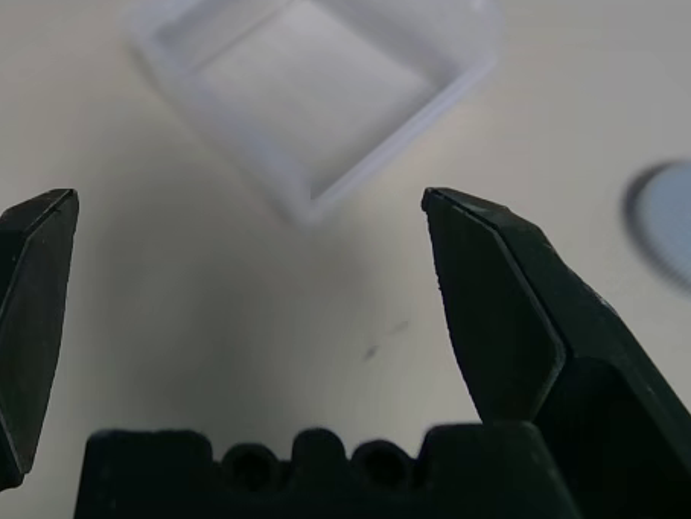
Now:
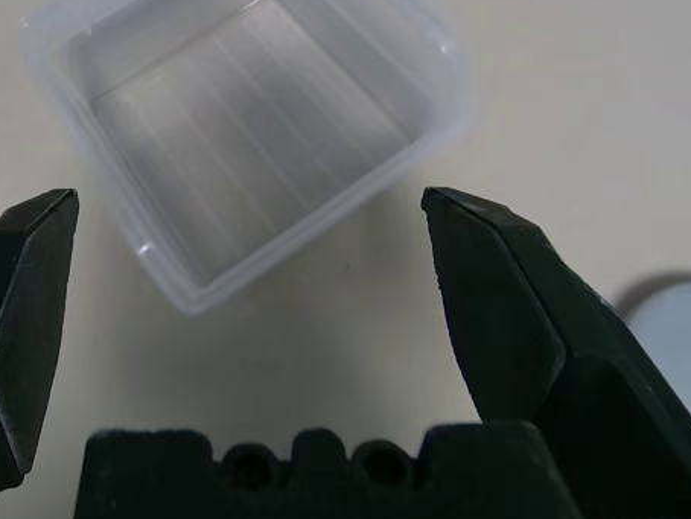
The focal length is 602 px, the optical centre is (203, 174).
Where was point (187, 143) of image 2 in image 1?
[257, 115]
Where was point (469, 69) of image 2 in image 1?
[479, 34]
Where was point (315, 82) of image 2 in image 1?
[355, 57]
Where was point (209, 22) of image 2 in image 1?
[257, 20]
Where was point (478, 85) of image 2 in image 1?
[488, 46]
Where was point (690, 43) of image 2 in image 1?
out of view
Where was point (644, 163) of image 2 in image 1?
[629, 87]
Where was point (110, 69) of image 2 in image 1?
[181, 61]
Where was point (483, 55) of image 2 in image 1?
[487, 24]
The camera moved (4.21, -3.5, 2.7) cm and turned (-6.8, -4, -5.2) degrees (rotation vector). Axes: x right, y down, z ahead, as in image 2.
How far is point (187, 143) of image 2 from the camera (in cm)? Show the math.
Same point in image 1: (257, 115)
Lens distortion: small
With the camera's turn undone = (257, 115) rotated by (6.8, 4, 5.2) degrees = (310, 48)
Parallax in x = 310 - 187 = 123 px
Pixels from centre = 310 - 203 = 107 px
Depth = (focal length × move right - pixels from centre × move ahead) / parallax = (602 × 4.21 - 107 × 2.7) / 123 = (2534.42 - 288.9) / 123 = 2245.52 / 123 = 18.3 cm
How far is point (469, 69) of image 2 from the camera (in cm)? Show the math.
Same point in image 1: (479, 34)
Lens distortion: small
With the camera's turn undone = (479, 34) rotated by (6.8, 4, 5.2) degrees = (558, -21)
Parallax in y = -21 - 69 = -90 px
Pixels from centre = -21 - 174 = -195 px
Depth = (focal length × move down - pixels from centre × move ahead) / parallax = (602 × (-3.5) - (-195) × 2.7) / (-90) = (-2107 - (-526.5)) / (-90) = -1580.5 / (-90) = 17.6 cm
